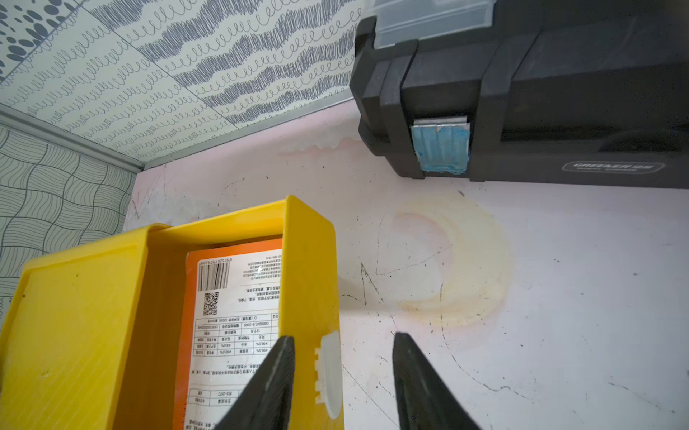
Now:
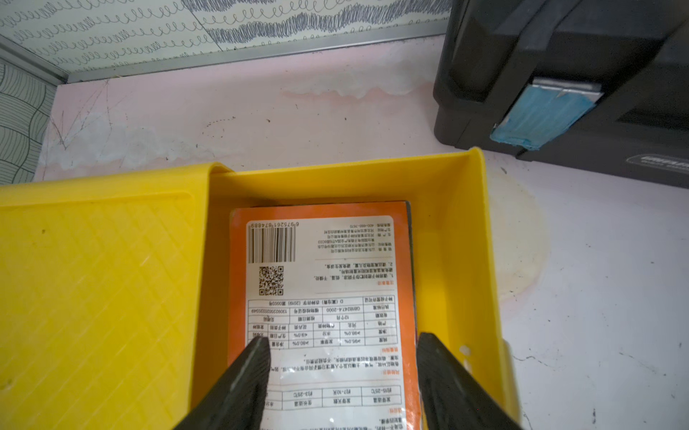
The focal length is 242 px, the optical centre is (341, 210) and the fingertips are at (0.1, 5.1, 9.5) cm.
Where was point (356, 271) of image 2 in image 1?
[267, 293]
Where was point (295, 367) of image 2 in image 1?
[220, 371]
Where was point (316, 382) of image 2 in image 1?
[234, 384]
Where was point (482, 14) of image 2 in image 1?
[354, 85]
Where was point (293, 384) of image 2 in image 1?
[218, 385]
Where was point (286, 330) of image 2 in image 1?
[216, 341]
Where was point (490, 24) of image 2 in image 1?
[359, 91]
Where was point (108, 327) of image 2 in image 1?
[92, 335]
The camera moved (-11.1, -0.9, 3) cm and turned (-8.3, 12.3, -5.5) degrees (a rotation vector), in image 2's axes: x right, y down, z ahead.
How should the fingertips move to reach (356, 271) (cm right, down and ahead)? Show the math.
Match in image 1: (267, 293)
Lens distortion: small
Without the rotation = (267, 293) rotated by (8.3, -12.3, 5.5) degrees = (203, 251)
Parallax in x = 203 - 356 = -153 px
Pixels from centre = 203 - 341 = -138 px
Depth = (focal length * move right - pixels from centre * move ahead) / parallax = (242 * (-11.1) - (-138) * 3) / (-153) = (-2686.2 - (-414)) / (-153) = -2272.2 / (-153) = 14.9 cm
Right of the camera ~ 0.9 cm
Down from the camera ~ 3.5 cm
Offset = (right, down, depth) - fingertips = (0.9, 3.5, 14.9) - (0.1, 5.1, 9.5) = (0.8, -1.6, 5.4) cm
Between the fingers? no
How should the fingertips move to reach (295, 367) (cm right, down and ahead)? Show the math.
Match in image 1: (220, 371)
Lens distortion: small
Without the rotation = (220, 371) rotated by (8.3, -12.3, 5.5) degrees = (145, 328)
Parallax in x = 145 - 295 = -150 px
Pixels from centre = 145 - 341 = -196 px
Depth = (focal length * move right - pixels from centre * move ahead) / parallax = (242 * (-11.1) - (-196) * 3) / (-150) = (-2686.2 - (-588)) / (-150) = -2098.2 / (-150) = 14.0 cm
Right of the camera ~ -2.7 cm
Down from the camera ~ 8.5 cm
Offset = (right, down, depth) - fingertips = (-2.7, 8.5, 14.0) - (0.1, 5.1, 9.5) = (-2.8, 3.4, 4.5) cm
Between the fingers? no
